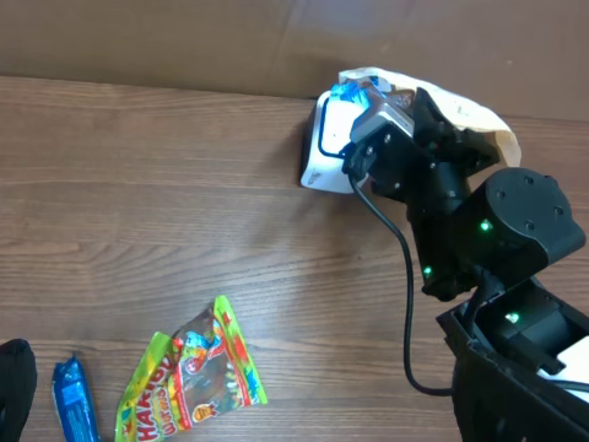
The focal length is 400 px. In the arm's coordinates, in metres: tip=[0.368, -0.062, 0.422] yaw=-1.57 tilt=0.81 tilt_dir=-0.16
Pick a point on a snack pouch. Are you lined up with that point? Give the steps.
Snack pouch: pixel (195, 379)
Going straight down, the gripper lands at: (182, 364)
Error right in the picture ≈ 0.016 m
Error up in the picture ≈ -0.017 m
Picture right, in the arm's axes = (cos(yaw), sin(yaw)) = (cos(-1.57), sin(-1.57)) = (0.001, -1.000)
Picture up, in the arm's axes = (-sin(yaw), cos(yaw)) = (1.000, 0.001)
Move = error right × picture right + error up × picture up = 0.016 × (0.001, -1.000) + (-0.017) × (1.000, 0.001) = (-0.017, -0.016) m
Goal = tip + move = (0.368, -0.062) + (-0.017, -0.016) = (0.351, -0.078) m
Length of the move = √((-0.017)² + (-0.016)²) = 0.023 m
Lined up (within 0.02 m)? 0.023 ≥ 0.02, so no
